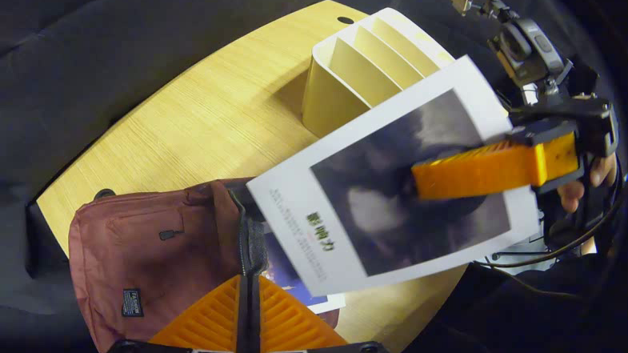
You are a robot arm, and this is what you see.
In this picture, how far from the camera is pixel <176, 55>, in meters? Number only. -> 0.436
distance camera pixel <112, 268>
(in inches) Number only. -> 10.9
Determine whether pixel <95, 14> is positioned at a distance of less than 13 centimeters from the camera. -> No
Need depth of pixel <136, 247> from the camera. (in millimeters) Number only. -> 306
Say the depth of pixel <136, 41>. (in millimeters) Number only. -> 299
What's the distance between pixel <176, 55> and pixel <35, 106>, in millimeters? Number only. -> 321
